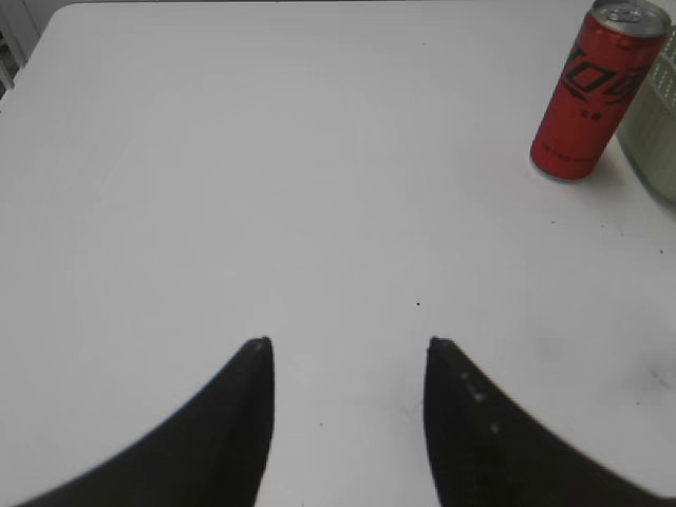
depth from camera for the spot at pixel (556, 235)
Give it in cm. 42 centimeters
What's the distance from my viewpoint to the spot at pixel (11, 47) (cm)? 63 centimeters
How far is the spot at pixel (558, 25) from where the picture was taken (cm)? 61 centimeters
